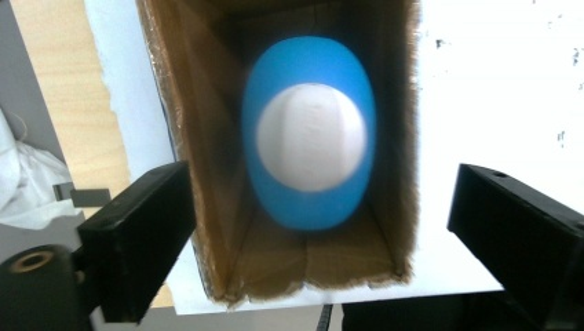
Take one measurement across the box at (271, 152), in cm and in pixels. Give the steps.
Physical size ≈ 9.6 cm
Endpoints: (178, 152), (415, 152)
Size in the image = 415 - 178 = 237 px
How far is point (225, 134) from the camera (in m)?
0.183
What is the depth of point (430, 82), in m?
0.265
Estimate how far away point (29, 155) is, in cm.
103.2
